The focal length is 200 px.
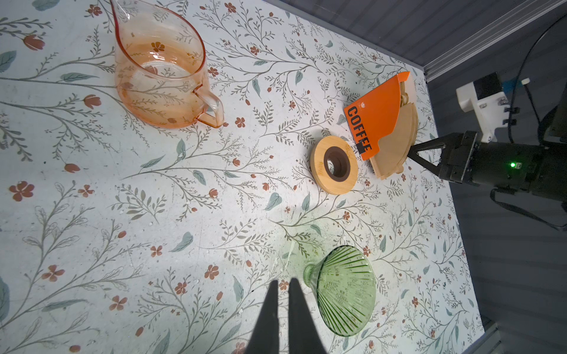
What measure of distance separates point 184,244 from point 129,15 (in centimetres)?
23.0

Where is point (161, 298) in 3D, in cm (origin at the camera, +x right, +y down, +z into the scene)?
(-13.7, 12.7, 22.3)

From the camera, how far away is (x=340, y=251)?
10.34 inches

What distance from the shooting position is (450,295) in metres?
0.471

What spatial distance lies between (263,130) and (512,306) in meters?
0.766

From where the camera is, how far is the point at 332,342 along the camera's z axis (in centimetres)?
31.0

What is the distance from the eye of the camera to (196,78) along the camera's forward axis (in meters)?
0.205

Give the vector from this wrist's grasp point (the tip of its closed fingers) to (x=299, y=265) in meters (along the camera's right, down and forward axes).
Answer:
(0.025, 0.077, 0.214)

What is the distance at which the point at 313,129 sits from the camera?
0.373m

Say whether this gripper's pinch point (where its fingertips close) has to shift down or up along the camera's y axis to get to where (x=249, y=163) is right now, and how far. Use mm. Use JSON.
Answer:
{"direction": "up", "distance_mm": 70}

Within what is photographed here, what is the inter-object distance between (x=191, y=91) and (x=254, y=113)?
0.120m

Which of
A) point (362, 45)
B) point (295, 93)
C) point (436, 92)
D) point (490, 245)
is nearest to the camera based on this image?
point (295, 93)

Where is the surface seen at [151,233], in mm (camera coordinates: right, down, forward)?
(-153, 61, 230)

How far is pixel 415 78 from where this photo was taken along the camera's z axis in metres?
0.597

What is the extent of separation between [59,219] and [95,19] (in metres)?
0.225

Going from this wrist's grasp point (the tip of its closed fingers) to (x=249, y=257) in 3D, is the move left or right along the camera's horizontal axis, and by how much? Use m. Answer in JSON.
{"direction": "left", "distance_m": 0.046}

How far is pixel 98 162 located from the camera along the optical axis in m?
0.219

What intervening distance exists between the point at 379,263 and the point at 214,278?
0.308 metres

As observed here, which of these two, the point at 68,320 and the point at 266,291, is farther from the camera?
the point at 266,291

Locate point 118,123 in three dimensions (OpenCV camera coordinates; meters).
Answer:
(-0.195, -0.059, 0.235)

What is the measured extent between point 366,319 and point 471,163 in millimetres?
244

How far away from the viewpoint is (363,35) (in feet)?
1.755

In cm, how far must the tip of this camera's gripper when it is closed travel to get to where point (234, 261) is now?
19.1

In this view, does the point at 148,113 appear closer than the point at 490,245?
Yes

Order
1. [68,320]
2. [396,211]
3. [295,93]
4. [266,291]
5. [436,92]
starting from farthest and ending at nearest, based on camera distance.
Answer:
[436,92] → [396,211] → [295,93] → [266,291] → [68,320]

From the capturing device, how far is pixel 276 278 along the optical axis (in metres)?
0.287
